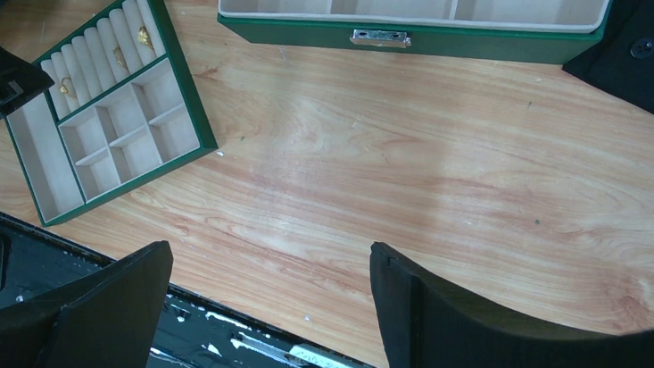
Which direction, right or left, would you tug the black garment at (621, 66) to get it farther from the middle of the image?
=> Right.
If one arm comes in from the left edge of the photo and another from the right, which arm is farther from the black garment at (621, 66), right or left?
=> Left.
